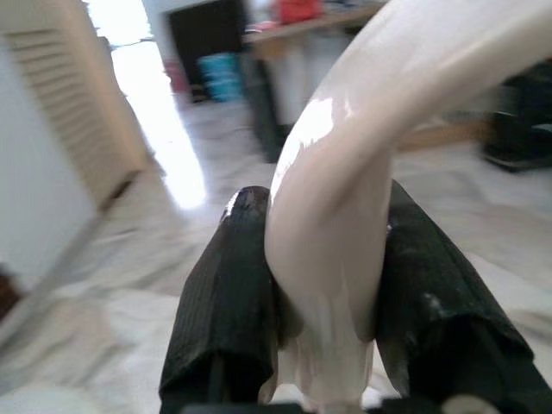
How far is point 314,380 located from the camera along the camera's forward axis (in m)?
0.08

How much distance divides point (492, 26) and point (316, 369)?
0.243ft

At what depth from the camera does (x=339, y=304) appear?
0.06 metres

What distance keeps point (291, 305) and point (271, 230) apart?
0.051ft

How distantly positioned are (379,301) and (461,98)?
4.2cm

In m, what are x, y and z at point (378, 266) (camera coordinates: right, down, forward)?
(0.018, 0.011, 0.062)

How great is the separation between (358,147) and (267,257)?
2.8 cm

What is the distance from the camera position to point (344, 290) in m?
0.06

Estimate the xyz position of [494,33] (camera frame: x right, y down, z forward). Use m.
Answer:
(0.035, -0.027, 0.056)

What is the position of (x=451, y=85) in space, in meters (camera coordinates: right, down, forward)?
(0.031, -0.021, 0.062)

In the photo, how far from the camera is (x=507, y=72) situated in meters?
0.06

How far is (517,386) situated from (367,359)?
0.03 metres

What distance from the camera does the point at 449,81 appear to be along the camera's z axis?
6.1 centimetres

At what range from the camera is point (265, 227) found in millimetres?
65

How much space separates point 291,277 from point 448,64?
0.05 meters

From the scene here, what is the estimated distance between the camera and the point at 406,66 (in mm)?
65

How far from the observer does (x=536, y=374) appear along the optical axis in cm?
7.5

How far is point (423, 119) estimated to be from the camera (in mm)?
70
